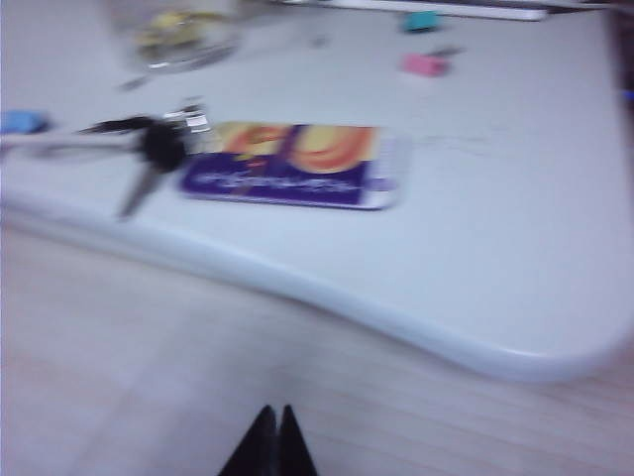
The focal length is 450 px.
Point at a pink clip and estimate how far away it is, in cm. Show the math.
Location: (423, 64)
Edges: (403, 62), (446, 68)
Span in pixels = √((446 − 403)² + (68 − 62)²) = 43 px
True span ≈ 3.0 cm
Depth = focal length × true span / span in pixels = 450 × 3.0 / 43 = 31.4 cm
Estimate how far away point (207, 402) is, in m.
0.21
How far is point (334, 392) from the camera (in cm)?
21.2
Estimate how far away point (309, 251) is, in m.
0.20
